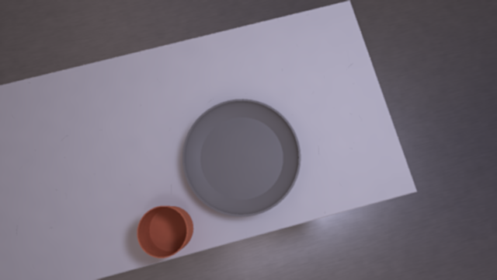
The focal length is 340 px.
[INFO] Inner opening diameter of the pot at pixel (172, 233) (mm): 100
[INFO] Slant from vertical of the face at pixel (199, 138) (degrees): 59
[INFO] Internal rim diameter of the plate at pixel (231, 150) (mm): 262
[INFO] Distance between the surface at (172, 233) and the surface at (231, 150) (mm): 231
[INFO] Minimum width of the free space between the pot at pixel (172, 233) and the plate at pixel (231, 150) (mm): 42
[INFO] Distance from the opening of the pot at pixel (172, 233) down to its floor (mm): 78
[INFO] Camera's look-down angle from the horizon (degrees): 79
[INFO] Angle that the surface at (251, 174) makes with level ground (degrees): 0
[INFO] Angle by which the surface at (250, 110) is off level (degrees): 34
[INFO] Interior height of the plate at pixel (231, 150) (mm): 26
